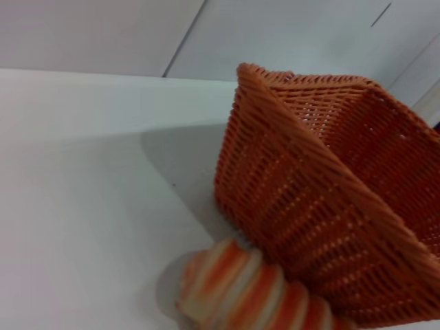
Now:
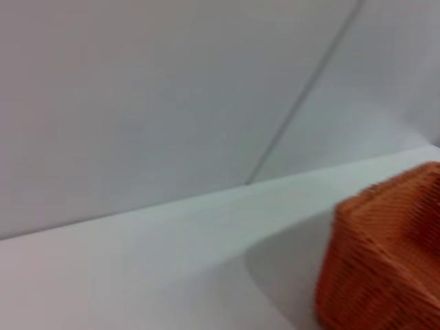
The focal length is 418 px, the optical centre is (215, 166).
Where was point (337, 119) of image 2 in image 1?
[266, 21]
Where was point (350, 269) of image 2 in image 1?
[250, 132]
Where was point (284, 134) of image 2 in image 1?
[204, 20]
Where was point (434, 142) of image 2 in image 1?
hidden
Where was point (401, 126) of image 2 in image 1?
[336, 57]
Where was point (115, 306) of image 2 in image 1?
out of view
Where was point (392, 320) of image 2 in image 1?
[288, 183]
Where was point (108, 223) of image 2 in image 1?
out of view
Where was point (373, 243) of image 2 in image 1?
[276, 98]
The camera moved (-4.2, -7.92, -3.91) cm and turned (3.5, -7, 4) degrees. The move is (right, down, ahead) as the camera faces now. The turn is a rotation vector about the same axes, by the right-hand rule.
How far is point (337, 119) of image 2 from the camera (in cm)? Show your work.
Match in image 1: (266, 21)
Lens distortion: small
With the camera's turn undone = (266, 21) rotated by (-3.5, 7, -4) degrees = (308, 41)
Shift in y = 41 - 119 = -78 px
Pixels from centre = 41 - 166 = -125 px
Depth = (focal length * move down - pixels from centre * move ahead) / shift = (418 * (-7.92) - (-125) * (-3.91)) / (-78) = (-3310.56 - 488.75) / (-78) = -3799.31 / (-78) = 48.7 cm
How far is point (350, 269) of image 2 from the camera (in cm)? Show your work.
Match in image 1: (250, 132)
Lens distortion: small
With the camera's turn undone = (250, 132) rotated by (-3.5, 7, -4) degrees = (300, 153)
Shift in y = 153 - 269 = -116 px
Pixels from centre = 153 - 166 = -13 px
Depth = (focal length * move down - pixels from centre * move ahead) / shift = (418 * (-7.92) - (-13) * (-3.91)) / (-116) = (-3310.56 - 50.83) / (-116) = -3361.39 / (-116) = 29.0 cm
